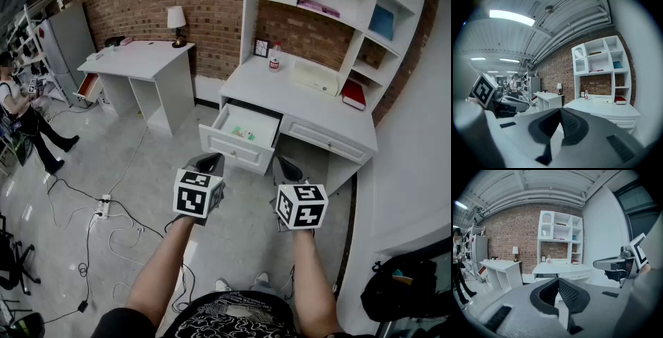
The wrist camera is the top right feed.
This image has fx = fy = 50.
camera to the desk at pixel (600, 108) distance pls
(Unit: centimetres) 49.2
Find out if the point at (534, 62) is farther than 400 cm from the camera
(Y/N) N
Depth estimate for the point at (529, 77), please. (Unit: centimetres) 239.3
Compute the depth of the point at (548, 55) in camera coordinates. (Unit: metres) 2.248
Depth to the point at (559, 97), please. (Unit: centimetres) 143.5
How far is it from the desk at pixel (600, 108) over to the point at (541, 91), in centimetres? 273.0
